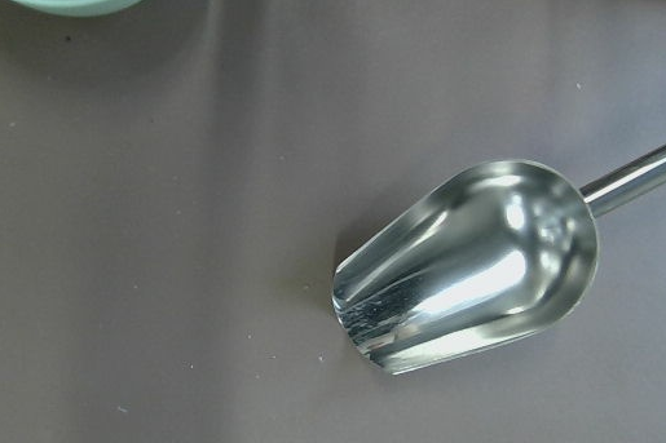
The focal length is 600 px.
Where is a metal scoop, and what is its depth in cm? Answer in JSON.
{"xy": [490, 260], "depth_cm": 33.5}
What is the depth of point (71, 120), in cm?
34.2
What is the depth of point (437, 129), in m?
0.356
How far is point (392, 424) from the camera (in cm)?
35.7
